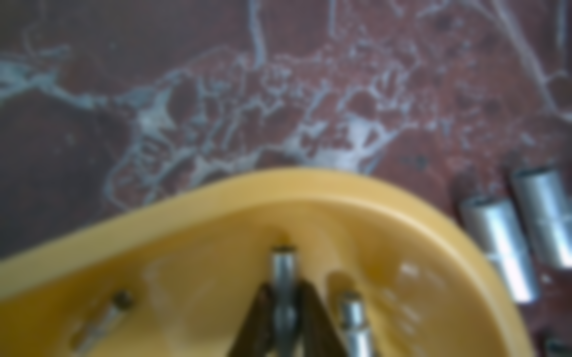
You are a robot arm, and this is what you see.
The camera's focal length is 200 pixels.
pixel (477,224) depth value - 10.0 centimeters
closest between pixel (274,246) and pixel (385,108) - pixel (274,246)
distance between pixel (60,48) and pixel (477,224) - 21.8 centimeters
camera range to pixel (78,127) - 9.5 centimeters
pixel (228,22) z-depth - 10.2 centimeters
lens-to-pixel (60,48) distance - 9.5 centimeters
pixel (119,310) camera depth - 8.5 centimeters
